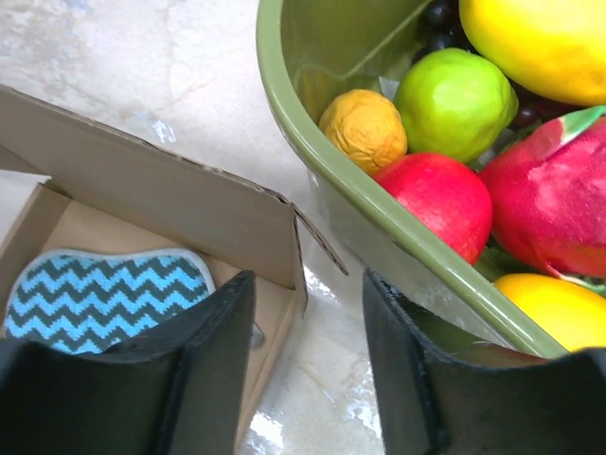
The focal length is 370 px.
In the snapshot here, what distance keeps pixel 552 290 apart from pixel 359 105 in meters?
0.149

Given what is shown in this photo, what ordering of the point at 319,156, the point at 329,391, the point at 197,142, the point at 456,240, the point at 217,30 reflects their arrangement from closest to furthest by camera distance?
the point at 319,156
the point at 456,240
the point at 329,391
the point at 197,142
the point at 217,30

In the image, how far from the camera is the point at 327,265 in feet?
0.919

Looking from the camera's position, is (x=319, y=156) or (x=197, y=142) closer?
(x=319, y=156)

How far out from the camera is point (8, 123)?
0.160 m

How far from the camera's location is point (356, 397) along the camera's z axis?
10.22 inches

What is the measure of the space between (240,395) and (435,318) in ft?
0.219

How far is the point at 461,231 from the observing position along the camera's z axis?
0.185 metres

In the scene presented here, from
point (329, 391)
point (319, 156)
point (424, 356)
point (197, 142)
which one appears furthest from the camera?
point (197, 142)

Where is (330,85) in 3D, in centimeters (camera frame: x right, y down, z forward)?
(1.2, -9.0, 22.8)

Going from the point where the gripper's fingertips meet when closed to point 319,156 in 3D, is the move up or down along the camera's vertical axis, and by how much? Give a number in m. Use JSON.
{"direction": "up", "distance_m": 0.042}

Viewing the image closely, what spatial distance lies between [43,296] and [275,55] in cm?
24.0

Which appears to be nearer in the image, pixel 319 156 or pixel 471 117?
pixel 319 156

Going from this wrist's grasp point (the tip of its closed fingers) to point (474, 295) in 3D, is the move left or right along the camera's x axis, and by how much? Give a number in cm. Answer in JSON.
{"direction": "right", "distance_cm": 5.0}

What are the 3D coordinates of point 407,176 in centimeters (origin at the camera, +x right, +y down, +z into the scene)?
(5.0, -2.9, 19.4)

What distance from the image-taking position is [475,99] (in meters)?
0.210

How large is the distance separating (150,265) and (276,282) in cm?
8.9

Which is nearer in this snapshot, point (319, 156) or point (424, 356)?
point (424, 356)

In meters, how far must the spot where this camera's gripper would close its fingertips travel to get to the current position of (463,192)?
0.097

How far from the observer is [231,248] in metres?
0.225

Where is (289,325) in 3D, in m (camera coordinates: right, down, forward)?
(-0.015, 0.067, 0.271)

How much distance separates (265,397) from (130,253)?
147 millimetres

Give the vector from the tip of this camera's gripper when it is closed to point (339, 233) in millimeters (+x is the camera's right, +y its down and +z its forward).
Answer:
(22, -18, 114)

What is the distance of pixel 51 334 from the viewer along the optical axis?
0.249 metres

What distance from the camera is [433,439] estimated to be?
2.68 inches

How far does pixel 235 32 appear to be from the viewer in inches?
12.82

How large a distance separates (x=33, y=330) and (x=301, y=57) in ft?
0.814
